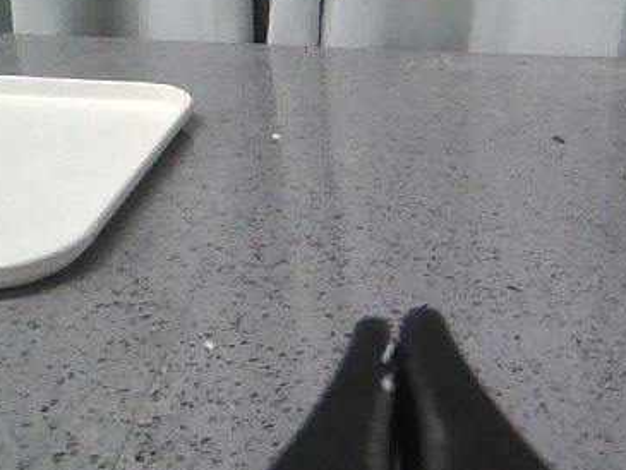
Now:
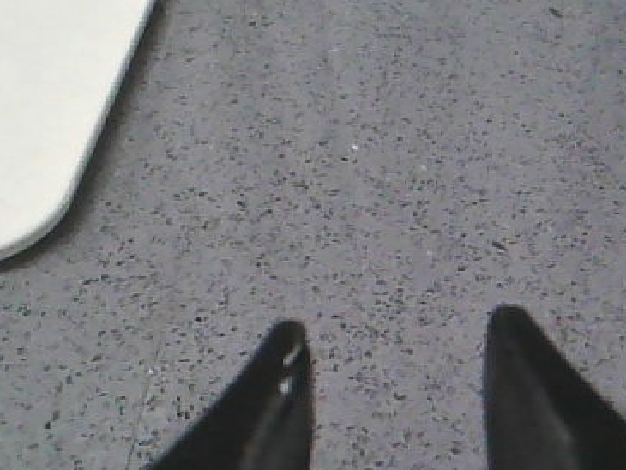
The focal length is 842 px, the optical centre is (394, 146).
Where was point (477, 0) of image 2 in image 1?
[484, 131]
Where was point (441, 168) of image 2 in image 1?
[454, 235]
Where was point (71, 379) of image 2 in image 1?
[73, 376]
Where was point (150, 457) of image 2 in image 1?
[149, 436]
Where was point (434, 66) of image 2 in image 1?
[445, 169]
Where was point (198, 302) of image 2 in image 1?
[208, 323]
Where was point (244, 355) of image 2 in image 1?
[255, 361]
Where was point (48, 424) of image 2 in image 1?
[45, 408]
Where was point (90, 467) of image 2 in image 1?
[84, 442]
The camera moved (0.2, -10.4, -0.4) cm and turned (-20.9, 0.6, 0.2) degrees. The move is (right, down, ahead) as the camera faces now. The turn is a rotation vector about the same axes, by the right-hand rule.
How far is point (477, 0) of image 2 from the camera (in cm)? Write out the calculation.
In image 1: (484, 131)
Lens distortion: small
Corrected for the turn = (484, 131) rotated by (20.9, -0.6, -0.2) degrees = (481, -193)
Shift in y = -193 − 0 = -193 px
Pixels from centre = -193 − 146 = -339 px
Depth = (focal length × move down − pixels from centre × move ahead) / shift = (842 × (-10.4) − (-339) × (-0.4)) / (-193) = (-8756.8 − 135.6) / (-193) = -8892.4 / (-193) = 46.1 cm
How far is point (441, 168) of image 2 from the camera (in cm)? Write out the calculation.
In image 1: (454, 235)
Lens distortion: small
Corrected for the turn = (454, 235) rotated by (20.9, -0.6, -0.2) degrees = (446, -78)
Shift in y = -78 − 168 = -246 px
Pixels from centre = -78 − 146 = -224 px
Depth = (focal length × move down − pixels from centre × move ahead) / shift = (842 × (-10.4) − (-224) × (-0.4)) / (-246) = (-8756.8 − 89.6) / (-246) = -8846.4 / (-246) = 36.0 cm
